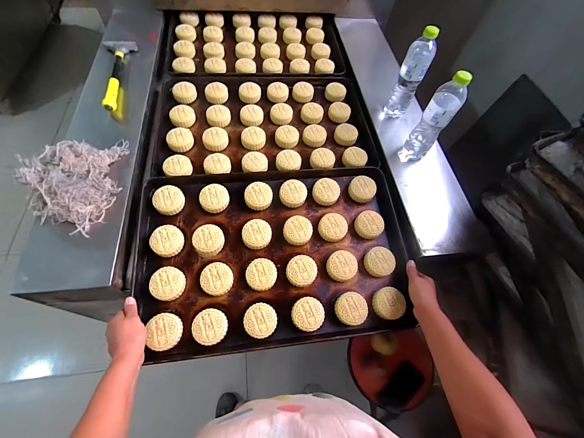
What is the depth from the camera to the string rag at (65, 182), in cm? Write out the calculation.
Edge pixels: (18, 155), (126, 155)
Actual size parallel to the image plane: about 23.9 cm
Size in the image = 126 - 18 = 108 px
Focal length: about 270 px
Depth = focal length * actual size / size in the image = 270 * 23.9 / 108 = 59.8 cm
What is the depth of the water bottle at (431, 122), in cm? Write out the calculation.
Edge pixels: (469, 71), (401, 162)
Actual size parallel to the image plane: about 27.0 cm
Size in the image = sqrt((469 - 401)^2 + (162 - 71)^2) = 114 px
Depth = focal length * actual size / size in the image = 270 * 27.0 / 114 = 63.9 cm
